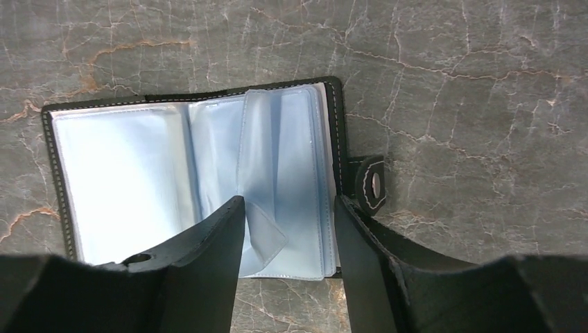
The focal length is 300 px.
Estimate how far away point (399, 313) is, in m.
0.06
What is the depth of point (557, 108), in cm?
13.3
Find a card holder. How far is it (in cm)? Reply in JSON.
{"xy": [156, 156], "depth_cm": 15.5}
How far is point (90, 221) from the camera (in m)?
0.17
